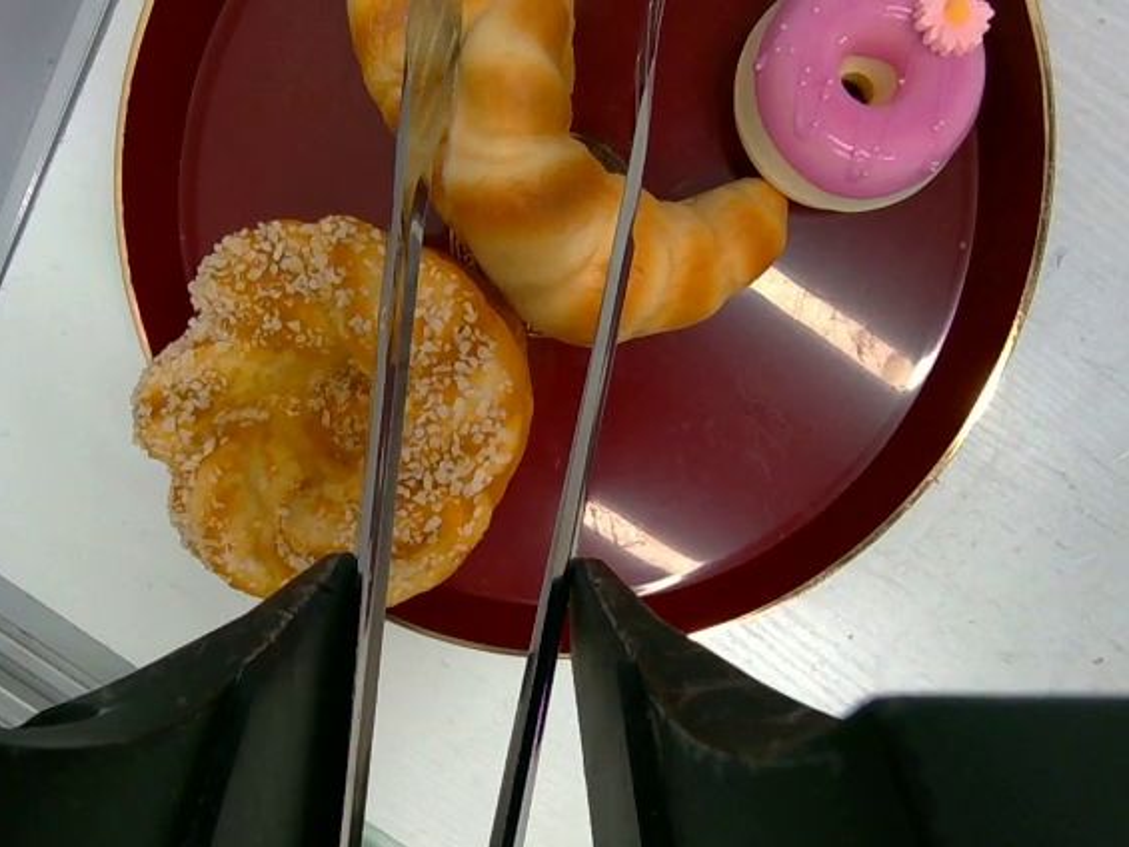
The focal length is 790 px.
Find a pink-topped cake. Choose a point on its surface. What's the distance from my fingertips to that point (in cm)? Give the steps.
Where the fingertips would meet: pixel (462, 575), depth ≈ 14.9 cm
Pink-topped cake: pixel (858, 90), depth ≈ 22.9 cm
Ahead = object depth - fingertip depth = 22.9 - 14.9 = 8.0 cm
Right of the fingertips ≈ 11.4 cm
Down from the fingertips ≈ -13.4 cm
Total distance = sqrt(ahead^2 + right^2 + down^2) = sqrt(8.0^2 + 11.4^2 + (-13.4)^2) = 19.3 cm
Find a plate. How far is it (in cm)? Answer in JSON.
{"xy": [778, 428], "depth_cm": 28.0}
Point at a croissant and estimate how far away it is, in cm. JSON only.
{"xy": [520, 190], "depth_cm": 21.3}
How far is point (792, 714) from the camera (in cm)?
7.5
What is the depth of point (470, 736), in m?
0.339
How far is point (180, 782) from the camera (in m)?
0.069
